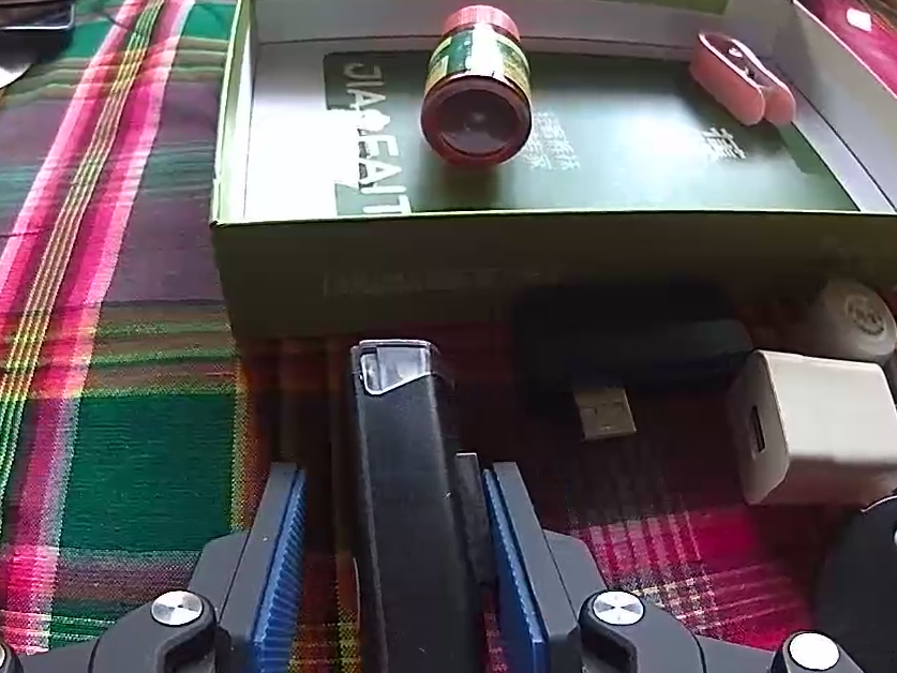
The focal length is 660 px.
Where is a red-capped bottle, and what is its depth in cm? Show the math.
Position in the image: (478, 87)
Edges: (424, 85), (531, 85)
Span in pixels = 531 - 424 = 107 px
Real span ≈ 3.0 cm
Distance = focal length × real span / span in pixels = 660 × 3.0 / 107 = 18.5 cm
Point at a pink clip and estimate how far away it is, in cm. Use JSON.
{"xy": [738, 78], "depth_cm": 21.5}
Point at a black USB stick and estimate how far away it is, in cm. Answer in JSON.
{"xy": [626, 334], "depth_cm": 14.0}
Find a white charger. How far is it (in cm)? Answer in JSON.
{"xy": [815, 442], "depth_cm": 11.5}
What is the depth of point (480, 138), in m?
0.184
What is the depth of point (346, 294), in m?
0.141
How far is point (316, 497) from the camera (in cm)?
12.9
